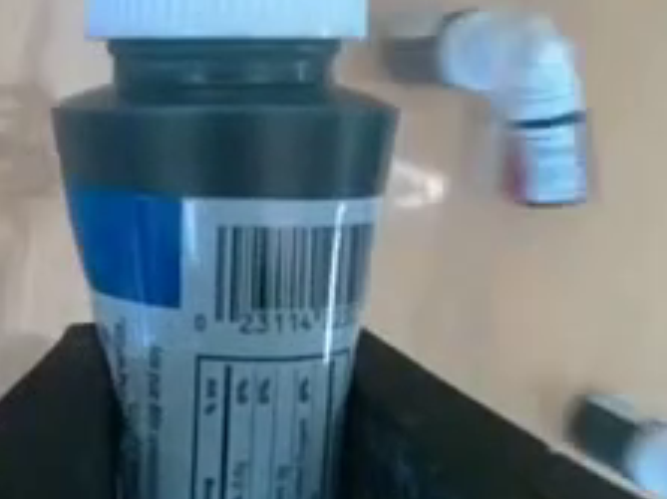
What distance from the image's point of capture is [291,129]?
84mm

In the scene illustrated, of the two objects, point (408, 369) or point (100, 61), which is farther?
point (100, 61)

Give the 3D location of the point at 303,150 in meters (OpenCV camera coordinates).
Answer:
(-0.003, -0.009, 0.085)

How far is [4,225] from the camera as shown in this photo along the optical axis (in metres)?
0.211

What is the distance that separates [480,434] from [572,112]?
18.8 cm

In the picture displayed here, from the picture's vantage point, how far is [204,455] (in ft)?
0.286

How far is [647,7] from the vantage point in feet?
0.934

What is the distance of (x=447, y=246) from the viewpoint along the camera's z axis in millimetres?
271

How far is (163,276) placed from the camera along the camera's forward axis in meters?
0.085

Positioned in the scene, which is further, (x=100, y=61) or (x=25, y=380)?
(x=100, y=61)

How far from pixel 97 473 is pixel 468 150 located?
0.654 feet

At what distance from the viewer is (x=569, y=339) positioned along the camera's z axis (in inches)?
11.73

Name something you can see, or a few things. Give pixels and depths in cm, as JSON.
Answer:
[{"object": "blue bottle", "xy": [219, 380], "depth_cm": 8.6}]

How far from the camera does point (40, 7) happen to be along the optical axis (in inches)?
8.07

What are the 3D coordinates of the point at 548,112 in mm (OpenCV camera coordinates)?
(51, -34, 256)

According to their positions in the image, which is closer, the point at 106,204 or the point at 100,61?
the point at 106,204
